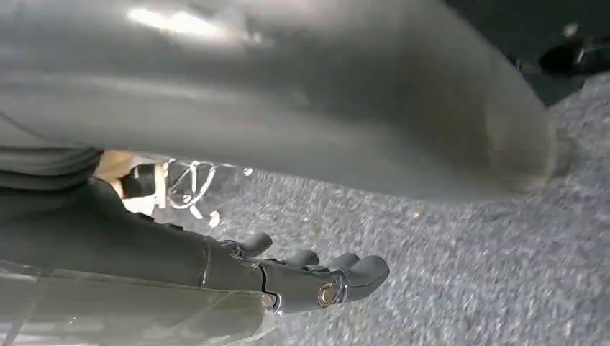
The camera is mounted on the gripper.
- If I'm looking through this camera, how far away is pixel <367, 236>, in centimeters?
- 69.7 centimeters.
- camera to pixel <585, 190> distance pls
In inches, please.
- 19.0 inches.
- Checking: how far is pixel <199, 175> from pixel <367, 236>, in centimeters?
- 69.8 centimeters.
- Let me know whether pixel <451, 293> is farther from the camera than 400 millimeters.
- Yes.
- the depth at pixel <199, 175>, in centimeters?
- 113.5 centimeters.
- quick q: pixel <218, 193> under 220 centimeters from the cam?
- Yes.
